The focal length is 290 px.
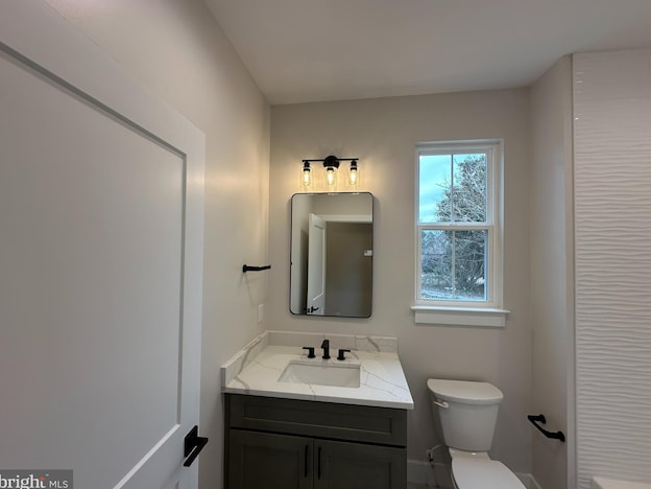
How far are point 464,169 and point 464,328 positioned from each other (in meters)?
1.11

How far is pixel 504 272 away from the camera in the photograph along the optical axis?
77.4 inches

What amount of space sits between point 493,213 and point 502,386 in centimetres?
115

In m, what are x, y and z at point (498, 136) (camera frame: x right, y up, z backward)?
(1.17, 0.73, -1.99)

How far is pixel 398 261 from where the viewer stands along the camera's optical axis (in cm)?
205

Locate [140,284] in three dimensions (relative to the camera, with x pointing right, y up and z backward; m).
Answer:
(-0.49, -0.11, -0.78)

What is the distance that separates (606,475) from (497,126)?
6.79ft

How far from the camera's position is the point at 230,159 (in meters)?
1.55

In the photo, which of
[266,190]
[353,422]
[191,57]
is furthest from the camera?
[266,190]

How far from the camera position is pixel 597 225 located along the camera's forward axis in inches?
61.6

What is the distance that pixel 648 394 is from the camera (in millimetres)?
1503

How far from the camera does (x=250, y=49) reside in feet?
5.29

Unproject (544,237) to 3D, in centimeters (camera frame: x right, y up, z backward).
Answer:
(132, 4, -178)

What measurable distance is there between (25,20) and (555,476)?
273cm

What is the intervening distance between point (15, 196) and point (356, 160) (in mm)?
1797

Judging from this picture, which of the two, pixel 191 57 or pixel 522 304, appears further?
pixel 522 304

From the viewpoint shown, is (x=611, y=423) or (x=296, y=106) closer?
(x=611, y=423)

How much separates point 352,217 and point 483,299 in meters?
1.08

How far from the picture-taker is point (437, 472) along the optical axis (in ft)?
6.37

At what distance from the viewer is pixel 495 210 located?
2.05 metres

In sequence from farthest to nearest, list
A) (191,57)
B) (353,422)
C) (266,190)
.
(266,190)
(353,422)
(191,57)

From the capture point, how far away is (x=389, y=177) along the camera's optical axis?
6.80 feet
